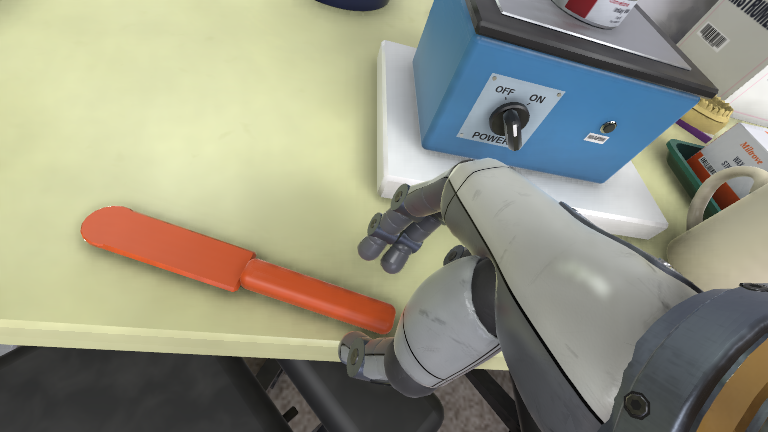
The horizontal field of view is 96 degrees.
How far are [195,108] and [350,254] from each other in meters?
0.176

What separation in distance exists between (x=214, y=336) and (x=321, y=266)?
0.239 ft

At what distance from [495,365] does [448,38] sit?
0.784 feet

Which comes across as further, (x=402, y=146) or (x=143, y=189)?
(x=402, y=146)

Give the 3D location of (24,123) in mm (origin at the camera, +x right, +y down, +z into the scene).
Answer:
(-241, -62, 234)

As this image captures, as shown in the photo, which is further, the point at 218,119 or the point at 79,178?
the point at 218,119

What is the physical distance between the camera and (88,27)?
30.2 cm

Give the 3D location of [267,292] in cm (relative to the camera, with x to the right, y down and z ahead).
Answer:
(-6.7, 4.4, 20.2)

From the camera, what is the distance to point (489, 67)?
0.737ft

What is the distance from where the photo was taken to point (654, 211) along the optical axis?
322mm

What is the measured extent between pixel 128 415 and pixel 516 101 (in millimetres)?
497

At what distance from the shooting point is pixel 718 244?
0.284 metres

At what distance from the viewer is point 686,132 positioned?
50.1cm

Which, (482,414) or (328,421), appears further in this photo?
(482,414)

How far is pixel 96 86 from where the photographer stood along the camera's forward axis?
268mm

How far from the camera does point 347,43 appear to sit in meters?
0.398

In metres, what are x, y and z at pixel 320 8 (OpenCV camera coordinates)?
(-0.078, -0.254, 0.427)

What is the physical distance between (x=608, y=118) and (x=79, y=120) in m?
0.382

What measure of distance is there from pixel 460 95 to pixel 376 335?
0.555 ft

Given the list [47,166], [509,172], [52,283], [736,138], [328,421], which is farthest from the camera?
[736,138]

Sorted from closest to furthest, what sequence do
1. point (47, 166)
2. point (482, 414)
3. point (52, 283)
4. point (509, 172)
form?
point (509, 172) < point (52, 283) < point (47, 166) < point (482, 414)

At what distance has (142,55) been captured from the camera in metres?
0.300

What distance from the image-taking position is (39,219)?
201 mm
